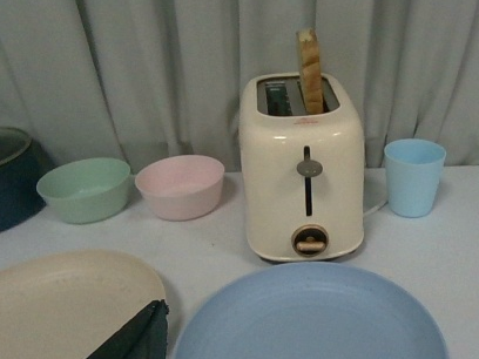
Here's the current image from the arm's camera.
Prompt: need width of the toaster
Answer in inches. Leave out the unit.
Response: 5.0

